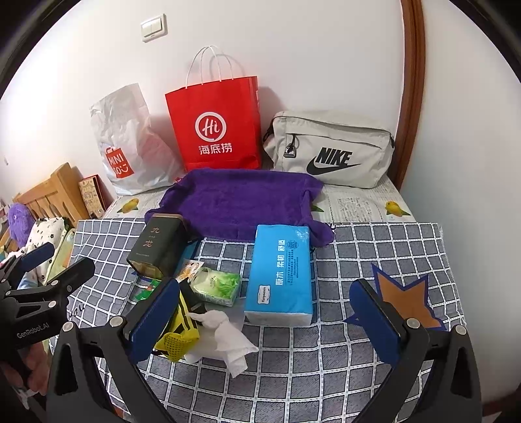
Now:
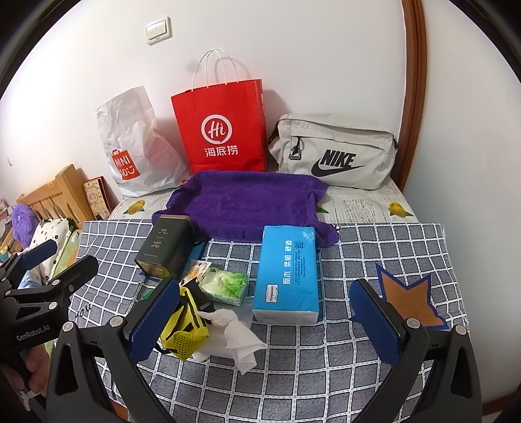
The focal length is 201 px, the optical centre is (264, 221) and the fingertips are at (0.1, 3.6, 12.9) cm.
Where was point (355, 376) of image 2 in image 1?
[349, 379]
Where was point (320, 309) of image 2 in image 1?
[314, 310]
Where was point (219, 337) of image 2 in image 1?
[209, 339]
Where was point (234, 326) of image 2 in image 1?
[224, 328]
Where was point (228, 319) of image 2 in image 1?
[218, 321]
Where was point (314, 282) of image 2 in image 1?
[307, 283]
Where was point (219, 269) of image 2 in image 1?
[212, 269]
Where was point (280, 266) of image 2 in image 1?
[272, 266]
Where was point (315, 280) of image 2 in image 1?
[308, 281]
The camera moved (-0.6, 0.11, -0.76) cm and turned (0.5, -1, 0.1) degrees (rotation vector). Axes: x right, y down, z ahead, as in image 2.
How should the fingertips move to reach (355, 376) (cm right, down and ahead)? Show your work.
In image 1: (349, 379)
Lens distortion: too large to triangulate
Depth by eye ≈ 18.9 cm
Right of the camera ≈ 12.2 cm
Down from the camera ≈ 21.0 cm
Offset = (right, down, depth) - fingertips = (12.2, 21.0, 18.9) - (0.1, 3.6, 12.9) = (12.1, 17.4, 6.0) cm
Would closing now pinch that exact spot? no
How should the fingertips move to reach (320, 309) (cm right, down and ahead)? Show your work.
In image 1: (314, 310)
Lens distortion: too large to triangulate
Depth by eye ≈ 28.2 cm
Right of the camera ≈ 8.7 cm
Down from the camera ≈ 13.7 cm
Offset = (right, down, depth) - fingertips = (8.7, 13.7, 28.2) - (0.1, 3.6, 12.9) = (8.6, 10.1, 15.3) cm
Would closing now pinch that exact spot? no
